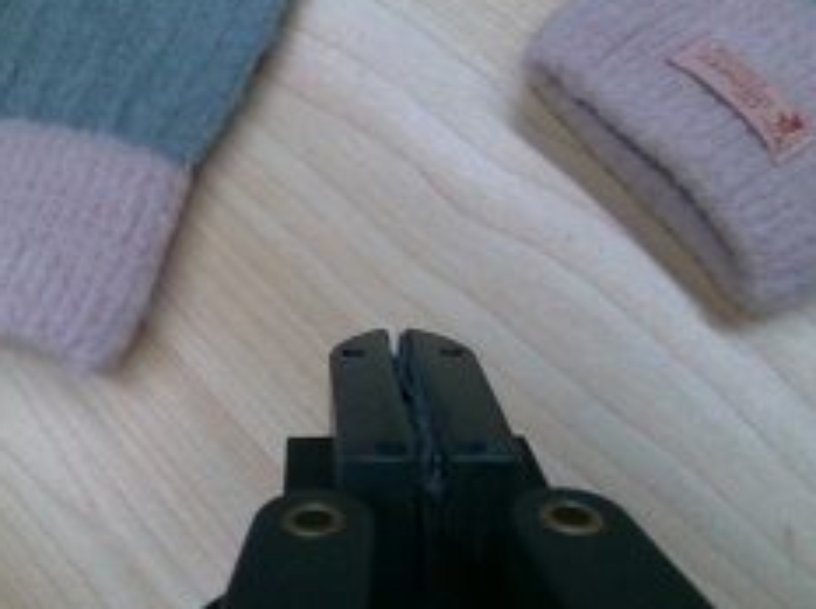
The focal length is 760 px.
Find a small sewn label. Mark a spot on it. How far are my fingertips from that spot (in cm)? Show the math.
Where the fingertips would meet: at (391, 383), depth ≈ 11.2 cm
Small sewn label: at (712, 64), depth ≈ 16.4 cm
Forward = object depth - fingertip depth = 16.4 - 11.2 = 5.2 cm
Right of the fingertips ≈ 7.4 cm
Down from the fingertips ≈ -6.6 cm
Total distance = √(forward² + right² + down²) = √(5.2² + 7.4² + (-6.6)²) = 11.2 cm
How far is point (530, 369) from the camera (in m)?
0.166
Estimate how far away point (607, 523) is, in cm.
6.6
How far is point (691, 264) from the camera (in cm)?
16.7
